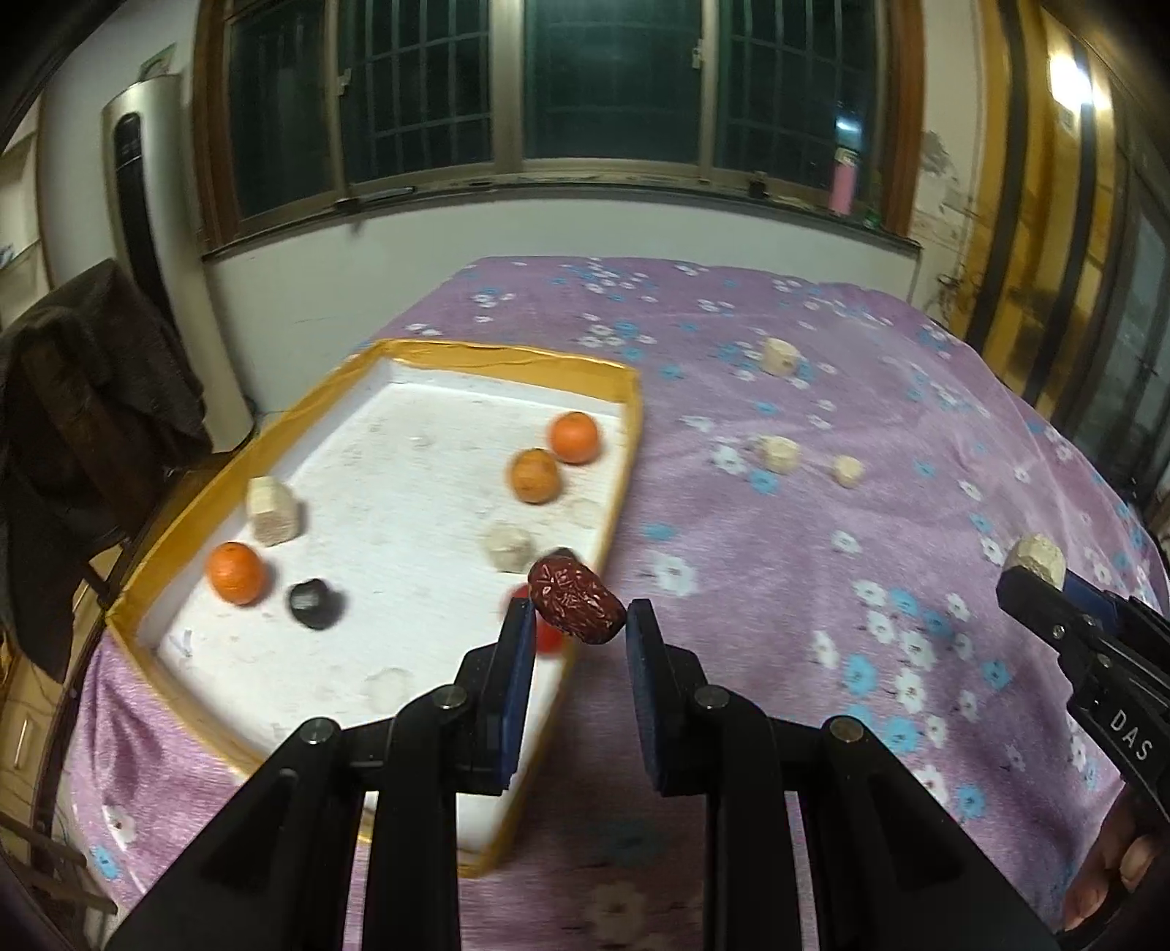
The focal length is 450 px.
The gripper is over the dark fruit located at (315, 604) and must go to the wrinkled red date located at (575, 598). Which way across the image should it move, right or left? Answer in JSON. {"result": "right"}
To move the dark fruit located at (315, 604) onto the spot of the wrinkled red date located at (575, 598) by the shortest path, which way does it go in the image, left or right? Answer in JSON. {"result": "right"}
